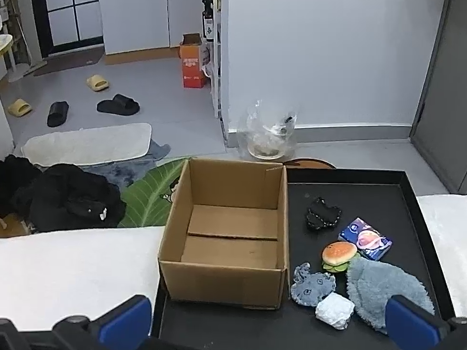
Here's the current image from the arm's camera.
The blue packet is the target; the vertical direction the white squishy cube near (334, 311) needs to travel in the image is up.
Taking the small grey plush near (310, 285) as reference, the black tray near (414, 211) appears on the right side in the photo.
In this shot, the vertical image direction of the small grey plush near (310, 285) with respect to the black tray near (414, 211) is down.
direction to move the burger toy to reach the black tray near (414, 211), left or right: right
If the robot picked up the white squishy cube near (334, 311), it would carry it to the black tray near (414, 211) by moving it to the right in the frame.
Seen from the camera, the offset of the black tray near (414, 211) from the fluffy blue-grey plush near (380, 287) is 11.3cm to the right, 9.9cm up and 15.1cm forward.
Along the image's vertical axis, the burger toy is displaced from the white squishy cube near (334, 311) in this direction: up.
